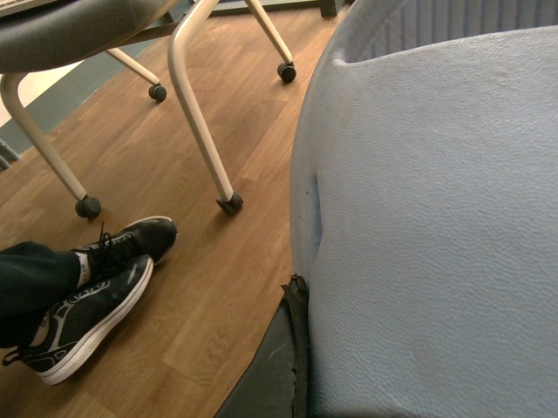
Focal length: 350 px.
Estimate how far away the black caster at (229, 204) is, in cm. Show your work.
Real span ~ 4.5 cm
Edges: (222, 208), (242, 199)
Span in the image = sqrt((242 - 222)**2 + (208 - 199)**2) = 22 px
Distance from the camera = focal length * real span / span in the image = 350 * 4.5 / 22 = 71.6 cm
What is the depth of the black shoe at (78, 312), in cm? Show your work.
Real span ~ 9.6 cm
Edges: (64, 299), (104, 336)
Span in the image = sqrt((104 - 64)**2 + (336 - 299)**2) = 54 px
Distance from the camera = focal length * real span / span in the image = 350 * 9.6 / 54 = 62.2 cm
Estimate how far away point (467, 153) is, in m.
0.062
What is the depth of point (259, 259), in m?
0.688
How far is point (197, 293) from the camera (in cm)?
67.2
